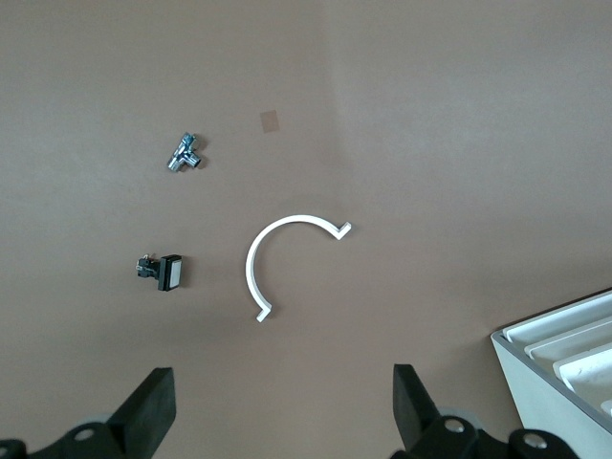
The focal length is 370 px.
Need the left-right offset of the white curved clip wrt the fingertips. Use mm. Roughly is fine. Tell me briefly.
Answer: Estimate: 53 mm to the right.
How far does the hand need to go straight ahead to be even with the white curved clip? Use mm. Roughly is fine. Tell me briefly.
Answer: 377 mm in the pointing direction.
